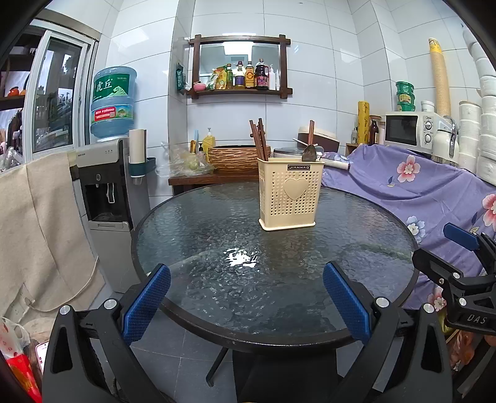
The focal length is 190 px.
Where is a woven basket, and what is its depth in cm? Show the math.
Pixel: (233, 158)
Opposite edges: (233, 145), (233, 171)
Size in the image = 171 − 145 = 26 px
Physical size ≈ 14.0 cm
Distance = focal length × physical size / size in the image = 190 × 14.0 / 26 = 102.3 cm
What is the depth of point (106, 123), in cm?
68.4
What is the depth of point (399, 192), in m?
0.725
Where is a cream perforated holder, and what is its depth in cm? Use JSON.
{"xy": [290, 182], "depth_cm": 39.5}
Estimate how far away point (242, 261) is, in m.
0.329
